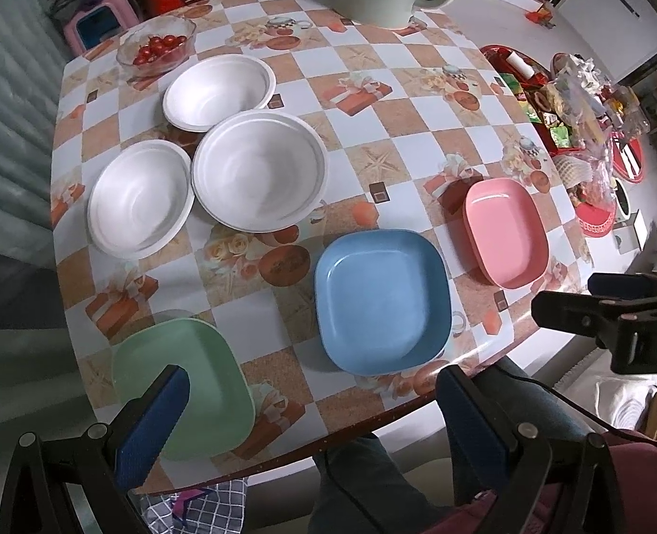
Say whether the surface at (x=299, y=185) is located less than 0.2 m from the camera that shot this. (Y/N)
N.
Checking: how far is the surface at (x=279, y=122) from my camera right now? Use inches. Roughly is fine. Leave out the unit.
12
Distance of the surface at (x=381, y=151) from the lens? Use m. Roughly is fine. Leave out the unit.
0.35
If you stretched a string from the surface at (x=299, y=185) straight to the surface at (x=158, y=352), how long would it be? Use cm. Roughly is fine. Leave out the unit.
24
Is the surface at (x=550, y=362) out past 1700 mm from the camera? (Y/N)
N.
